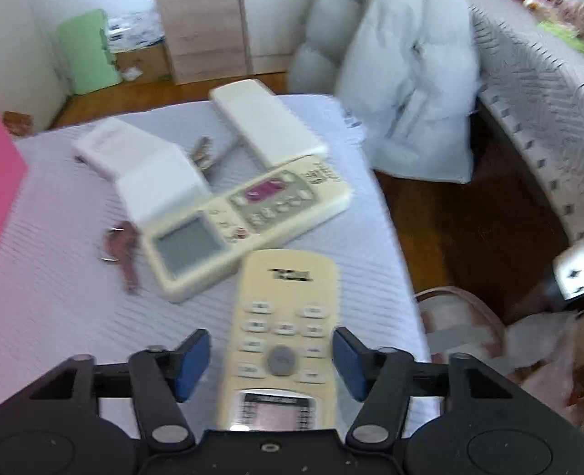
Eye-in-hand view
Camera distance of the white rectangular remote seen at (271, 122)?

27.4 cm

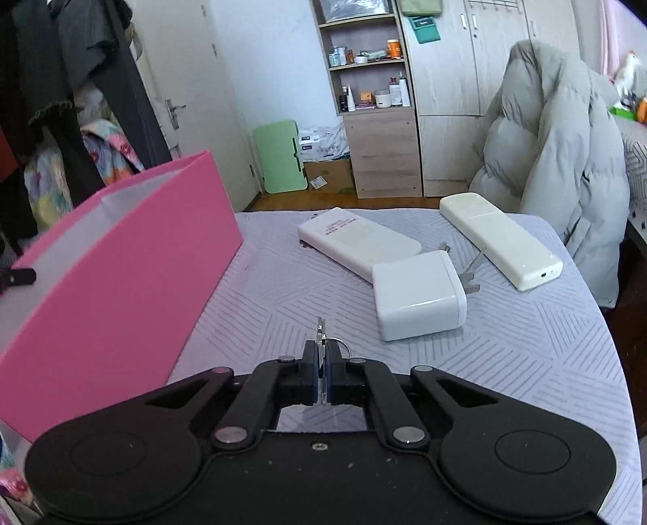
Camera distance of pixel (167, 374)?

19.2 cm

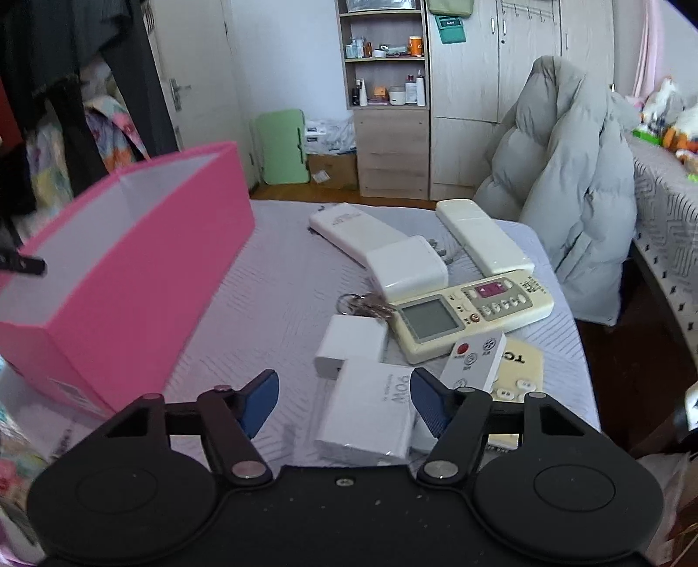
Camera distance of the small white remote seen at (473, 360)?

18.5 cm

